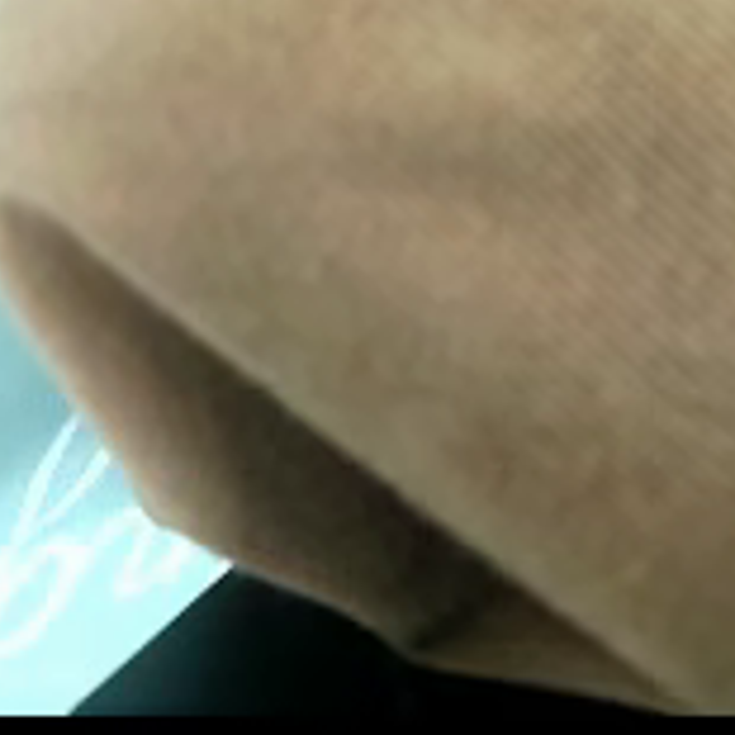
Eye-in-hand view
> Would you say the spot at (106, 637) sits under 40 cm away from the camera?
yes
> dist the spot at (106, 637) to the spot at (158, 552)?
That's roughly 1.6 cm.
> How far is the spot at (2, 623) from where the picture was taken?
Estimated at 16.6 cm.
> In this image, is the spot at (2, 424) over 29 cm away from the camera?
no
